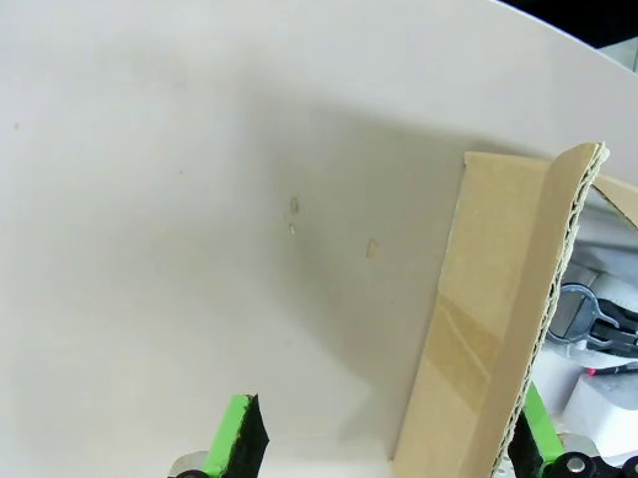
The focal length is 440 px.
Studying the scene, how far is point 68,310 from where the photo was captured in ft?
0.860

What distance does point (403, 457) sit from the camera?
31.0 cm

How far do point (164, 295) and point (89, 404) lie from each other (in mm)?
106

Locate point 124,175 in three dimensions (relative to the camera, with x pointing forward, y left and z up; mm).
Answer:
(254, 119, 41)

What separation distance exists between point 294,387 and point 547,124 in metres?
0.271

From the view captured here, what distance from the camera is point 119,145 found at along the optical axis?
0.250m

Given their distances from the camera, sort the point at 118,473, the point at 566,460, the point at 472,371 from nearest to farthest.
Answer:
the point at 566,460 < the point at 472,371 < the point at 118,473

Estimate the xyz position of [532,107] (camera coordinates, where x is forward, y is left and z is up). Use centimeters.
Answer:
(29.3, -15.5, 10.0)

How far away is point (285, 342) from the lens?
294 mm

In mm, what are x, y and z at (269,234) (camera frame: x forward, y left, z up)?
(278, 31, 3)

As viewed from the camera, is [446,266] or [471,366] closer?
[471,366]

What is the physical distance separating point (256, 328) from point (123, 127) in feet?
0.508

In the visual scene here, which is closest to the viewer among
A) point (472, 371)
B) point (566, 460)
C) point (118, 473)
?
point (566, 460)

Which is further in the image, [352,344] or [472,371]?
[352,344]

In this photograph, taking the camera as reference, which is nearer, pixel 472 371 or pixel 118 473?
pixel 472 371

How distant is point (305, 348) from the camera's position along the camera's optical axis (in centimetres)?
29.9

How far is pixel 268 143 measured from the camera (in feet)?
0.874

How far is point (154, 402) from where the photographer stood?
286 millimetres

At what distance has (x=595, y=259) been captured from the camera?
0.322 m

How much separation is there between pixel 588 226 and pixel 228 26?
11.97 inches

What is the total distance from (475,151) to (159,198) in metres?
0.210

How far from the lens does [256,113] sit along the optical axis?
0.261 meters

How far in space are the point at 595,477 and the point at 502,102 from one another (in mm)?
266
